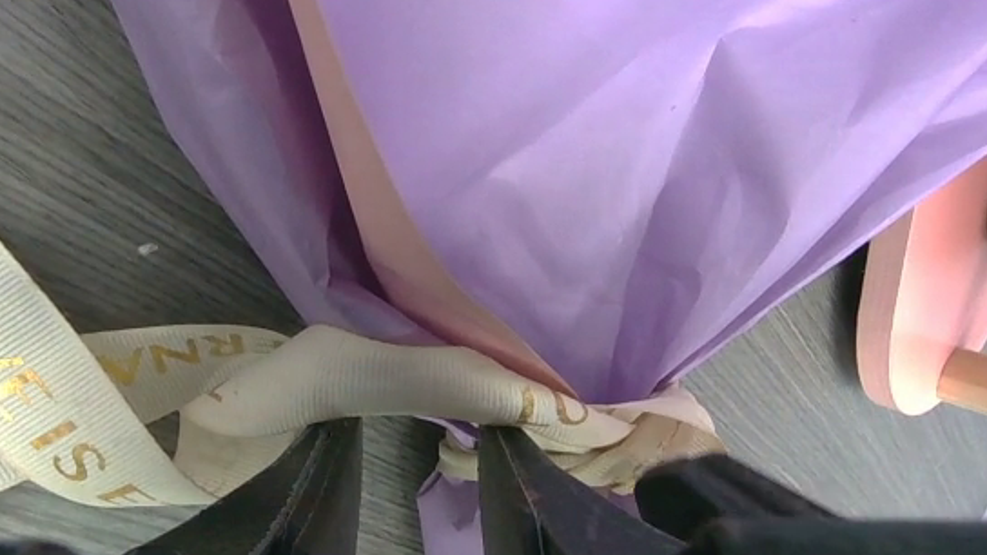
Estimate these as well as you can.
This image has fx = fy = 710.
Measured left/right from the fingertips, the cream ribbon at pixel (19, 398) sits 6.9 centimetres to the left.
